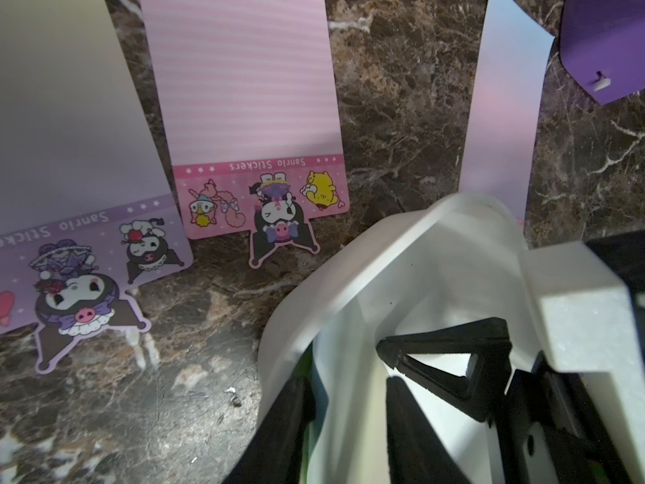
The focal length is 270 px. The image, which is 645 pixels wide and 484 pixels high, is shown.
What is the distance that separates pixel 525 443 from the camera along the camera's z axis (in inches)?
4.37

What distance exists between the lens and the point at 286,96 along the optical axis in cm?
15.4

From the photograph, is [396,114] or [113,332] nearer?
[113,332]

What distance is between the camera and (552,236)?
0.273 metres

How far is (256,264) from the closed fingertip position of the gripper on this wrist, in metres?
0.080

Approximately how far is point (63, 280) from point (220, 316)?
65mm

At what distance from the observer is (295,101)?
0.514 ft

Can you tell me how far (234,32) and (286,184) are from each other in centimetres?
7.7

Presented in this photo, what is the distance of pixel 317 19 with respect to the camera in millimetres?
158

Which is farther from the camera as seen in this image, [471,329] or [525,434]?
[471,329]

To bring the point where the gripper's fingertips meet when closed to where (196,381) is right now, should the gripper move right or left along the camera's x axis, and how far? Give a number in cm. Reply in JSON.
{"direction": "left", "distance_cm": 7.1}

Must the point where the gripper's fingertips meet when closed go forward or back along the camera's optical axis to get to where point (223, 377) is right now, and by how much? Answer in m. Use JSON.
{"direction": "forward", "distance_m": 0.056}

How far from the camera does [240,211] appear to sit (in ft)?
0.489

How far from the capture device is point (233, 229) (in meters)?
0.148

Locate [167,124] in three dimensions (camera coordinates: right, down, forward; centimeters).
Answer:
(-7.4, -5.3, 13.4)

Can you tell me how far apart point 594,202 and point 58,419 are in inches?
19.30

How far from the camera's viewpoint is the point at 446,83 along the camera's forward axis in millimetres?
201

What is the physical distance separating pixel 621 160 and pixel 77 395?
562 millimetres

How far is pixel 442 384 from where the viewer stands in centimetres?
16.7

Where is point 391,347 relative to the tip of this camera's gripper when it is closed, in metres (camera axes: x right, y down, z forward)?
(0.039, 0.016, 0.079)

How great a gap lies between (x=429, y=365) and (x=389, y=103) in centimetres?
17.3

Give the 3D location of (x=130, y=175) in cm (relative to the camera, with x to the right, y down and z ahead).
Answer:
(-8.8, -2.9, 13.0)

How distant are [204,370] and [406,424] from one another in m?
0.115

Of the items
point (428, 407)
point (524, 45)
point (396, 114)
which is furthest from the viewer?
point (524, 45)

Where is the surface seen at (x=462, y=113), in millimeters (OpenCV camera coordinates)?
(113, -97, 210)

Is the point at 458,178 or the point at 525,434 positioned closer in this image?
the point at 525,434

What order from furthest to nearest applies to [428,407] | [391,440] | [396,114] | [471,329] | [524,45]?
[524,45]
[428,407]
[396,114]
[471,329]
[391,440]
